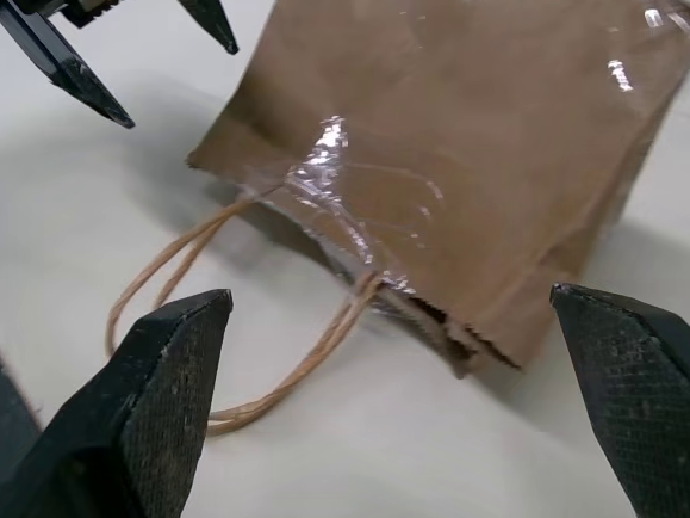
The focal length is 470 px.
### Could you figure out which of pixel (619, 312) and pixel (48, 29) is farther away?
Measured from the camera, the farther of pixel (619, 312) and pixel (48, 29) is pixel (48, 29).

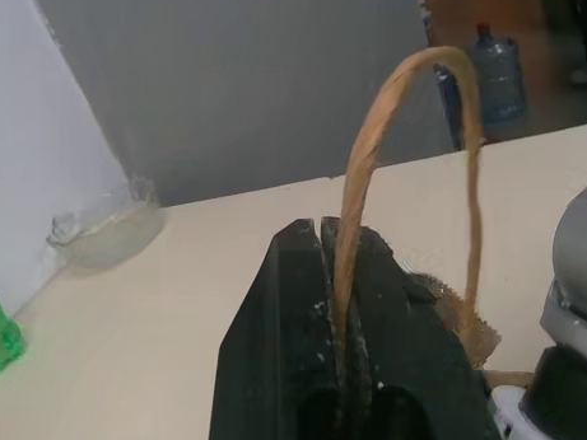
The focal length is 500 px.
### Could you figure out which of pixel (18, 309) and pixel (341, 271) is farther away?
Measured from the camera, the farther of pixel (18, 309) and pixel (341, 271) is pixel (18, 309).

